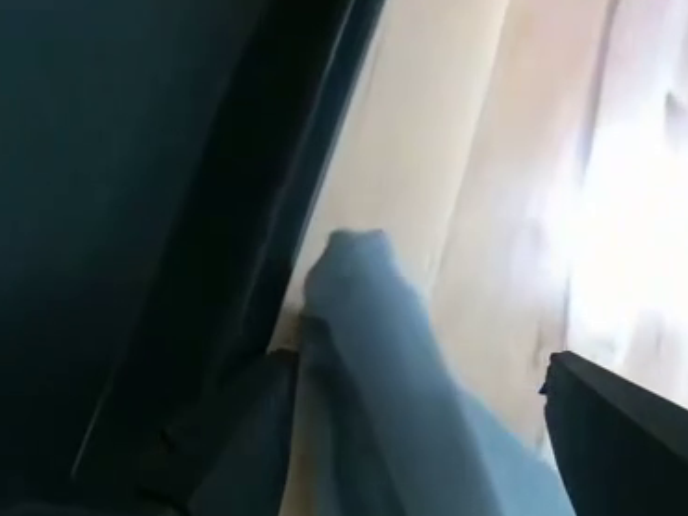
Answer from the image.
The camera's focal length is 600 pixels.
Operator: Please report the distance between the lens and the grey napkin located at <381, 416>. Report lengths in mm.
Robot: 120
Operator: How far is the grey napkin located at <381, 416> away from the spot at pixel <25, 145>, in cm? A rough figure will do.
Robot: 9
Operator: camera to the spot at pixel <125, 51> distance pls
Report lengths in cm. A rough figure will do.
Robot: 13
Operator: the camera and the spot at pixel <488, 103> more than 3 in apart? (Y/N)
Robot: Y
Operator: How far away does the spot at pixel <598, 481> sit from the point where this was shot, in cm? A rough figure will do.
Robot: 8
